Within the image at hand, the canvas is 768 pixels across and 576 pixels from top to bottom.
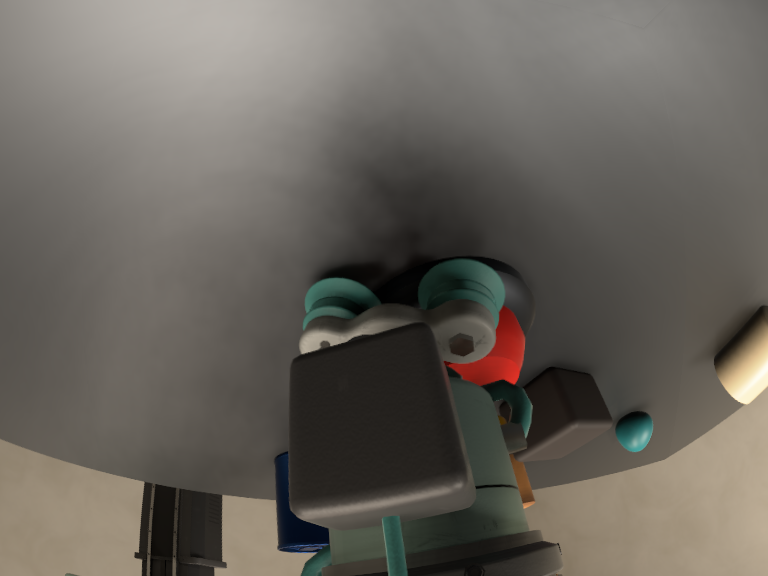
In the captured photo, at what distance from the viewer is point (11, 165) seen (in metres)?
0.09

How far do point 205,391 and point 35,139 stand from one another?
6.58 inches

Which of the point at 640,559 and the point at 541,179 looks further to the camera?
the point at 640,559

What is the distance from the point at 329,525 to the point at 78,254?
0.15 m

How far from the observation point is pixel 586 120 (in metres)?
0.12

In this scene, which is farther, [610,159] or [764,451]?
[764,451]

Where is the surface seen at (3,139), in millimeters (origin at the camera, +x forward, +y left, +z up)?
(83, 138, 54)

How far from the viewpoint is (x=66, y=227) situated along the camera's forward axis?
0.380 ft

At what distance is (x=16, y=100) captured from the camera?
0.249ft

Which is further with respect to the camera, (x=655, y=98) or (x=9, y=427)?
(x=9, y=427)

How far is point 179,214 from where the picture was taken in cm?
12.4

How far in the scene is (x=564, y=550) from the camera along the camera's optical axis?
250.9cm

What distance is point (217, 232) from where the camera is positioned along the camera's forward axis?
0.13 metres

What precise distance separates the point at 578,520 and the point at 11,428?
3537 millimetres

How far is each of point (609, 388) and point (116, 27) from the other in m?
0.41

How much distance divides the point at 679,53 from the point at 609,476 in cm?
329.9

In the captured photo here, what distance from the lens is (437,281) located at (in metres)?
0.14

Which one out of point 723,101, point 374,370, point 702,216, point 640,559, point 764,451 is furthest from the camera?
point 640,559

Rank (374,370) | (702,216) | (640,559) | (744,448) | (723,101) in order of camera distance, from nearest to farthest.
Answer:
(374,370) → (723,101) → (702,216) → (744,448) → (640,559)

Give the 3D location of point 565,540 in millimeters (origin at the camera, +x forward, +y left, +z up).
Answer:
(2545, -1556, -2165)

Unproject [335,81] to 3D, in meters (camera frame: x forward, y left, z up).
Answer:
(0.101, 0.014, 0.061)

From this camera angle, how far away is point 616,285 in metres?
0.19

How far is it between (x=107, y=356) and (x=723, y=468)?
10.112 ft
